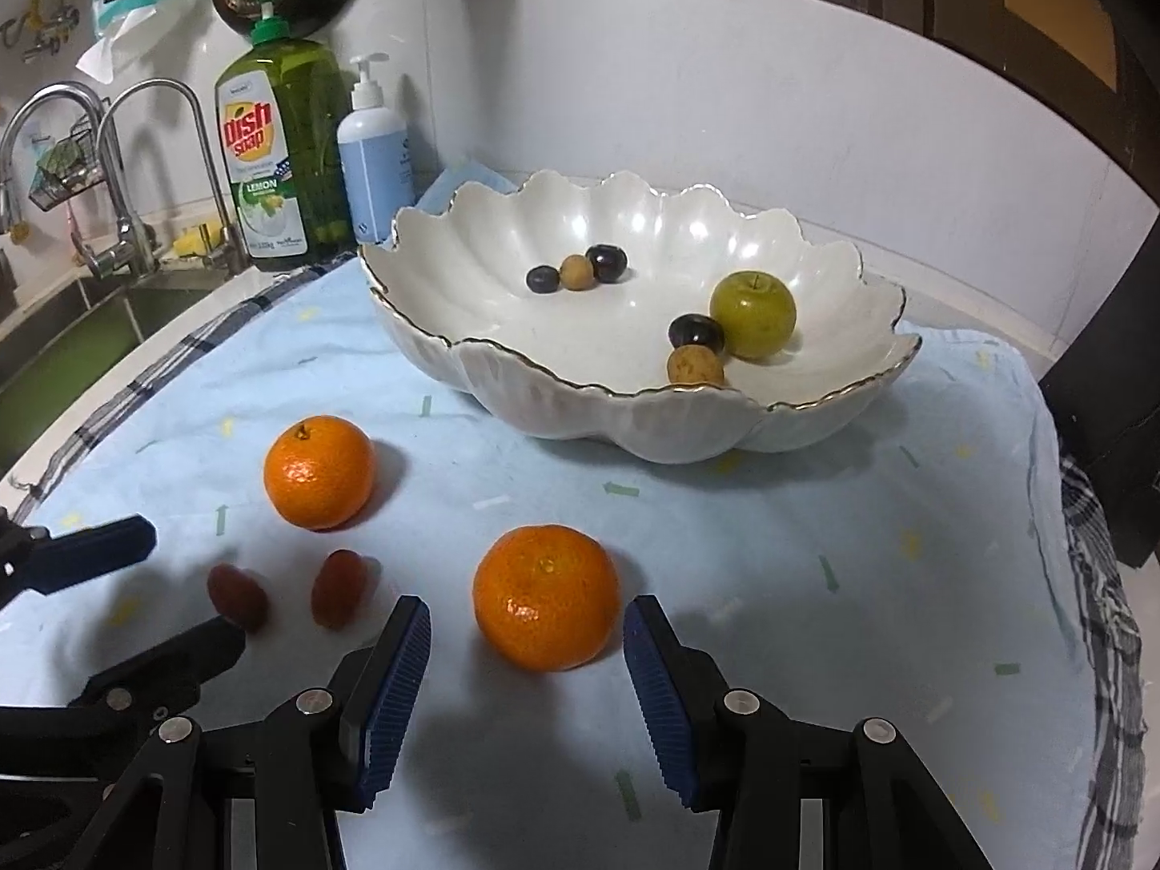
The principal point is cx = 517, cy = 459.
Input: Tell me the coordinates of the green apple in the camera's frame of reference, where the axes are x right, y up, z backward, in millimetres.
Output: (114, 86, -221)
